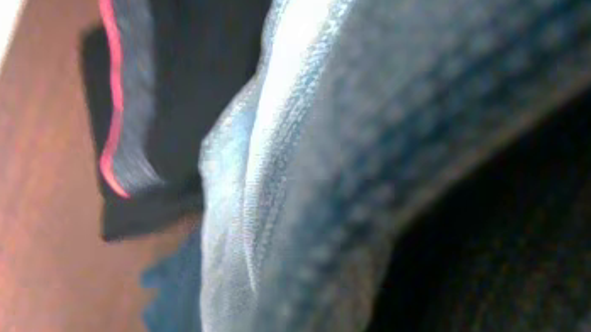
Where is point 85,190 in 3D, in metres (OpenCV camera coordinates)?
(-0.175, 0.021, 0.476)

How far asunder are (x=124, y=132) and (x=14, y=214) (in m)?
0.20

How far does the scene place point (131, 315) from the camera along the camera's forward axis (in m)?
0.43

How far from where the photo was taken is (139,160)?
0.38m

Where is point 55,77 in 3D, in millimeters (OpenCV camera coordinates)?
(-221, -82, 523)

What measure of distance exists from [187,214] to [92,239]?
0.11 metres

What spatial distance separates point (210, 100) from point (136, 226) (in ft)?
0.41

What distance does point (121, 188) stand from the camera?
0.40m

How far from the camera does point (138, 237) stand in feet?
1.43

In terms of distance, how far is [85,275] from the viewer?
460mm

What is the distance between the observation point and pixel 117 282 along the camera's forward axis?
440 mm

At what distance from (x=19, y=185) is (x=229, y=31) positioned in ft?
0.93

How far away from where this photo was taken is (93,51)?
0.45 metres

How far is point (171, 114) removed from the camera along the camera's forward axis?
371 millimetres

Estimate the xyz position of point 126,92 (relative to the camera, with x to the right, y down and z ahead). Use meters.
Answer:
(-0.120, -0.053, 0.403)

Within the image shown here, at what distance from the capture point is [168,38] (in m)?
0.39

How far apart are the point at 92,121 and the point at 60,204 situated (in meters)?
0.10
